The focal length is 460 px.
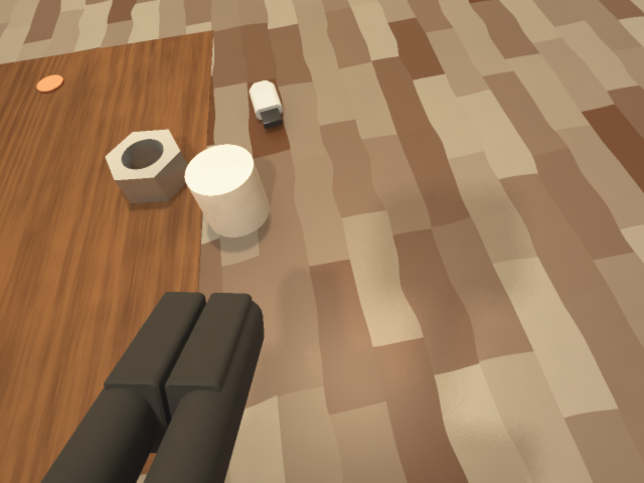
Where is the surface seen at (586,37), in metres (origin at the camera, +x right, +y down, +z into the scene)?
(0.185, -0.143, 0.313)

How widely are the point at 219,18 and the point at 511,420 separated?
0.365 meters

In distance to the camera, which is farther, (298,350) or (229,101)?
(229,101)

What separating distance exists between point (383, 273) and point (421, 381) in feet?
0.185

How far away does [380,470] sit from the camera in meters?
0.179

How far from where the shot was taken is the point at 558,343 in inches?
7.72

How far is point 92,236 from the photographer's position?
0.268 metres

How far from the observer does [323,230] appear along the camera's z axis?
24.9cm

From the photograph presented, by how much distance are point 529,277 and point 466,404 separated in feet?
0.230

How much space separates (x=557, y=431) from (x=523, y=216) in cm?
10.7

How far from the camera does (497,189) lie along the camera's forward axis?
0.815 feet

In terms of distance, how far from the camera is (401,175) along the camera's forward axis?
0.263 metres

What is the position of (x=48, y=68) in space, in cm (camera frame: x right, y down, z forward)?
(-21.1, -13.4, 37.4)

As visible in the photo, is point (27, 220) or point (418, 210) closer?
point (418, 210)

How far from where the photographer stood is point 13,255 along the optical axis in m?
0.268

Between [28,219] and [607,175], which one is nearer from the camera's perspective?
[607,175]

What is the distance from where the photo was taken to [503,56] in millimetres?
312
